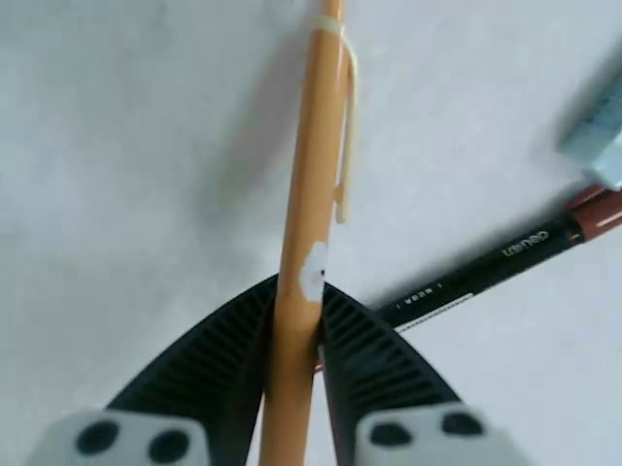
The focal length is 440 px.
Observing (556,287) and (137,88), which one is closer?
(137,88)

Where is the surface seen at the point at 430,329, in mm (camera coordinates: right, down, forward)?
(46, 39, 165)

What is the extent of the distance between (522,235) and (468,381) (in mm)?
65

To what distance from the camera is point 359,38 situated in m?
0.120

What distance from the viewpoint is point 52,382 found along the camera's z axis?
0.524 feet

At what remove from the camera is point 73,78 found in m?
0.113

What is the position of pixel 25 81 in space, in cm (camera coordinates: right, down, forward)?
(-7.1, -3.7, 11.2)

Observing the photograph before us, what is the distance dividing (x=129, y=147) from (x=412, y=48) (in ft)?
0.273

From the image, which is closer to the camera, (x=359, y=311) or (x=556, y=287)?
(x=359, y=311)

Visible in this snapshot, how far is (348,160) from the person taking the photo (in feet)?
0.427

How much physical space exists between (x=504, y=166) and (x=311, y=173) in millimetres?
72

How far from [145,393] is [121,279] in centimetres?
6.1

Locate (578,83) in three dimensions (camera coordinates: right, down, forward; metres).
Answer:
(0.083, -0.043, 0.135)

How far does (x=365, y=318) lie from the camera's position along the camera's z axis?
106 millimetres

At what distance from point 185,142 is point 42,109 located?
0.036 m

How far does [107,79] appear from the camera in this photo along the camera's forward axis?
0.115 meters

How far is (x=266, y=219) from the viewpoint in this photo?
0.451 feet

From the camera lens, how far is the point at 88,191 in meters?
0.125

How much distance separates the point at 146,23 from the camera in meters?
0.111

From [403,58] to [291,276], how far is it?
0.069 m
